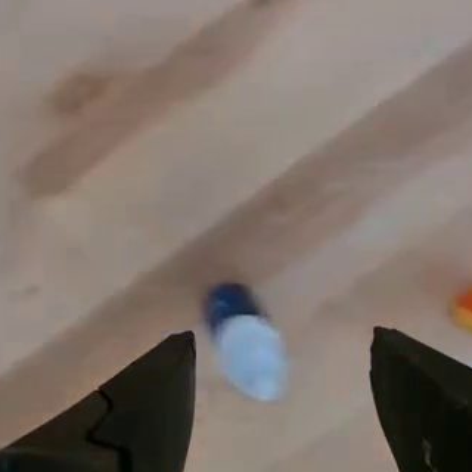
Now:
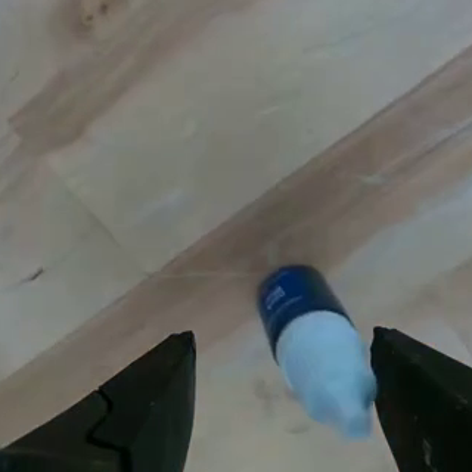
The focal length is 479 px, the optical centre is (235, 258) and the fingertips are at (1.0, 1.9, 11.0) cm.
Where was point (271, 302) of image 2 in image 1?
[213, 311]
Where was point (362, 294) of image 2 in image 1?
[282, 305]
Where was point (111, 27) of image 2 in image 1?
[94, 108]
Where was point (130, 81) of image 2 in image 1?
[109, 146]
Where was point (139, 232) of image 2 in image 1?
[111, 256]
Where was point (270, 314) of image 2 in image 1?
[213, 321]
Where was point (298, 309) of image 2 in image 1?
[235, 316]
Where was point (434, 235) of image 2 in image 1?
[334, 259]
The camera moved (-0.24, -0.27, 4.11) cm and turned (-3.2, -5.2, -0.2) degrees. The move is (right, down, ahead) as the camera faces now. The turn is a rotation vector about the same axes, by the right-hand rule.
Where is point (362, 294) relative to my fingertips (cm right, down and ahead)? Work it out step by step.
In image 1: (282, 305)
Lens distortion: small
Corrected for the turn = (282, 305) rotated by (3.2, 5.2, 0.2) degrees = (326, 279)
Shift in x = 326 - 362 = -36 px
Pixels from centre = 326 - 235 = 91 px
Depth = (focal length · move right - pixels from centre · move ahead) / shift = (479 · (-0.24) - 91 · 4.11) / (-36) = (-114.96 - 374.01) / (-36) = -488.97 / (-36) = 13.6 cm
Right of the camera = (x - centre x) · depth / focal length = (362 - 235) · 13.6 / 479 = 3.6 cm
Down from the camera = (y - centre y) · depth / focal length = (294 - 258) · 13.6 / 479 = 1.0 cm
From the fingertips = (right, down, depth) - fingertips = (3.6, 1.0, 13.6) - (1.0, 1.9, 11.0) = (2.6, -0.9, 2.6) cm
Would closing now pinch that exact spot? no
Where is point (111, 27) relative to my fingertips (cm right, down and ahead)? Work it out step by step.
In image 1: (94, 108)
Lens distortion: small
Corrected for the turn = (94, 108) rotated by (3.2, 5.2, 0.2) degrees = (138, 81)
Shift in y = 81 - 27 = 54 px
Pixels from centre = 81 - 258 = -177 px
Depth = (focal length · move down - pixels from centre · move ahead) / shift = (479 · (-0.27) - (-177) · 4.11) / 54 = (-129.33 - (-727.47)) / 54 = 598.14 / 54 = 11.1 cm
Right of the camera = (x - centre x) · depth / focal length = (111 - 235) · 11.1 / 479 = -2.9 cm
Down from the camera = (y - centre y) · depth / focal length = (27 - 258) · 11.1 / 479 = -5.4 cm
From the fingertips = (right, down, depth) - fingertips = (-2.9, -5.4, 11.1) - (1.0, 1.9, 11.0) = (-3.9, -7.3, 0.1) cm
Would closing now pinch that exact spot? no
